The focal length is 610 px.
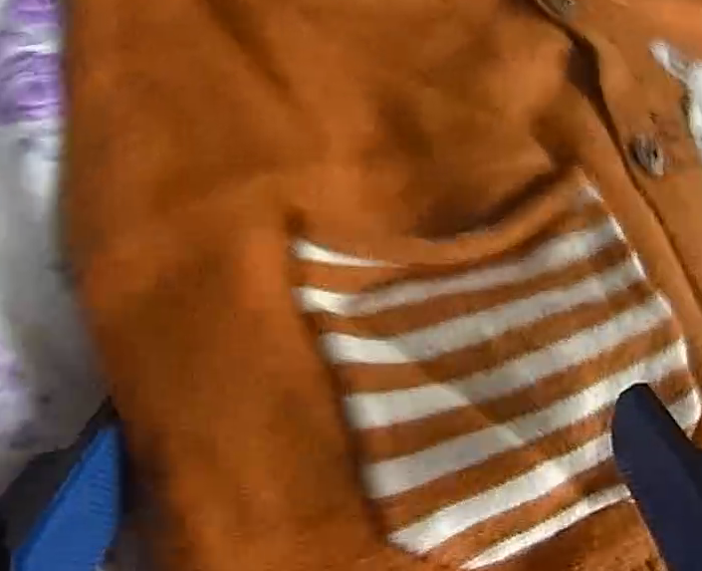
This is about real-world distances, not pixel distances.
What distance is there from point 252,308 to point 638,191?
4.47 inches

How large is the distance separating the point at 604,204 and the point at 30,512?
14.0cm

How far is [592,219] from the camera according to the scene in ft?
0.459

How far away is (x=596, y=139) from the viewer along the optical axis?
162 mm

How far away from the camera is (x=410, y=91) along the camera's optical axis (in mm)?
148

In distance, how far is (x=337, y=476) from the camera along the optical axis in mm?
105

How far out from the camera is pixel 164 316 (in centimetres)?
10.7

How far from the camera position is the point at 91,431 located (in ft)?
0.314

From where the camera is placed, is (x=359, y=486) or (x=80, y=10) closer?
(x=359, y=486)

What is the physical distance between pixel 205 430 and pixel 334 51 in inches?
3.80

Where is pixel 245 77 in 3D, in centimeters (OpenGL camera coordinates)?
(-2.5, 4.7, -13.3)

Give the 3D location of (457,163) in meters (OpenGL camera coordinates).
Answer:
(0.025, 0.029, -0.142)

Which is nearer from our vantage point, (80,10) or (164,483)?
(164,483)

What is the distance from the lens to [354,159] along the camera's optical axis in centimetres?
13.4

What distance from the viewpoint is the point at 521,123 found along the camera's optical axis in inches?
6.09

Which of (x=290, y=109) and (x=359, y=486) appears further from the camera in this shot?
(x=290, y=109)

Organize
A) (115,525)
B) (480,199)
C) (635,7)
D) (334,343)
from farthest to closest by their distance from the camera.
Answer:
(635,7) > (480,199) > (334,343) > (115,525)

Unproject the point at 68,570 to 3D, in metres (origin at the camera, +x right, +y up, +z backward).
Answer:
(-0.043, -0.044, -0.079)

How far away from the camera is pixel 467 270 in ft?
0.431

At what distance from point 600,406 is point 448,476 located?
39mm

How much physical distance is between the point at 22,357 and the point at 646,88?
0.193 metres

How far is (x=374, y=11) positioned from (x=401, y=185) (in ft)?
0.189

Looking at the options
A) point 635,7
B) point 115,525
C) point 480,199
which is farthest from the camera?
point 635,7
